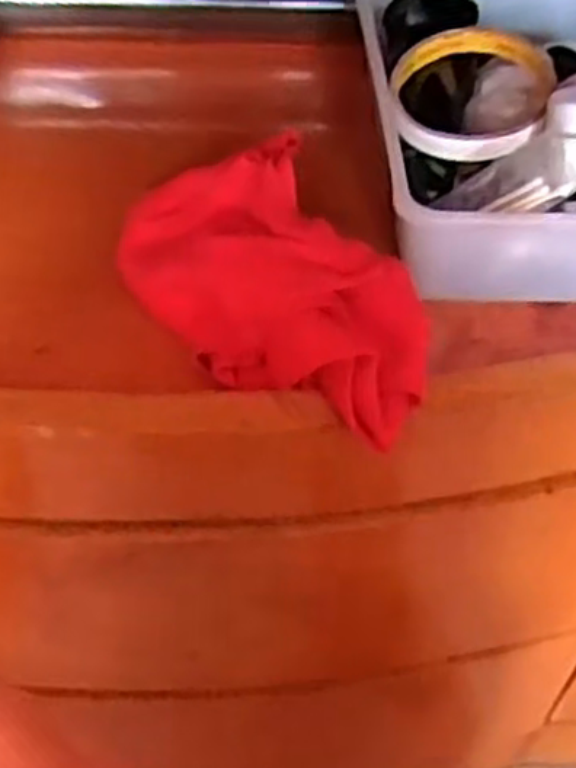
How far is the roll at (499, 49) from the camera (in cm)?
53.1
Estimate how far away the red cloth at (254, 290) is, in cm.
46.3
